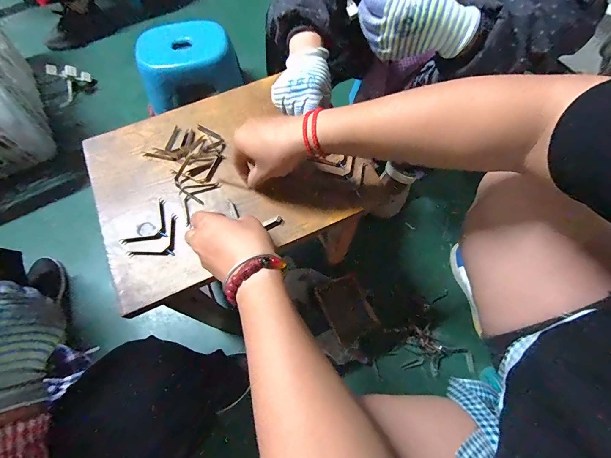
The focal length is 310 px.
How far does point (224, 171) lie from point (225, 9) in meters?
1.294

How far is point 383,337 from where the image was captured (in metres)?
0.743

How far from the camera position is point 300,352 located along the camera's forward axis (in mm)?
259

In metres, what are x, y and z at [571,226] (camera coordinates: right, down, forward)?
(0.320, -0.003, 0.374)

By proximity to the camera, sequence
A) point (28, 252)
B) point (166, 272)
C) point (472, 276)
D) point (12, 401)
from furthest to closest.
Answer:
point (28, 252) > point (472, 276) > point (166, 272) > point (12, 401)

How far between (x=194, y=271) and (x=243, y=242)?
0.390 ft

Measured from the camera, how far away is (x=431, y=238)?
0.852 metres

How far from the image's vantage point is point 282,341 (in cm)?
26.0

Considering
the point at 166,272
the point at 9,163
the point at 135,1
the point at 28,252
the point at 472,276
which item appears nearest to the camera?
the point at 166,272

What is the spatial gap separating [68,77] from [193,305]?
0.972 meters

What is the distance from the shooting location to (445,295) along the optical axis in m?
0.800

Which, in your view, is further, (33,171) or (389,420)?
(33,171)

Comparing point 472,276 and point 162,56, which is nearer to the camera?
point 472,276

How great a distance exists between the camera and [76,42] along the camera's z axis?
1119 millimetres

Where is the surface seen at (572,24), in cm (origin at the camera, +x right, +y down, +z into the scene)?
(35.9, -27.5, 41.7)

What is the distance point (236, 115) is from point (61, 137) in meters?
0.810

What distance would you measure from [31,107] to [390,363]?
3.844 feet

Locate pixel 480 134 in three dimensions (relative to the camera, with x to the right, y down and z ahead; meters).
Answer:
(0.166, -0.090, 0.295)

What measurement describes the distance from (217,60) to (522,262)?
91.4 cm

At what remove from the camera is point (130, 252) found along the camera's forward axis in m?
0.404

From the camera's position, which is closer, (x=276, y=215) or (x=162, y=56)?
(x=276, y=215)

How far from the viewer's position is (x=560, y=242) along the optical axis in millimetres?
381

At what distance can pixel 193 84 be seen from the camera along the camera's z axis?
917mm
